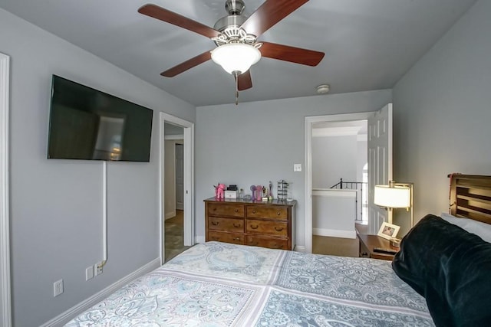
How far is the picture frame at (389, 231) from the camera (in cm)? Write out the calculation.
Edges: (379, 227), (397, 234)
Actual size ≈ 17.0 cm
Size in pixels = sqrt((397 - 379)^2 + (234 - 227)^2) = 19 px
Focal length ≈ 240 px
Depth = focal length * actual size / size in pixels = 240 * 17.0 / 19 = 214.7 cm
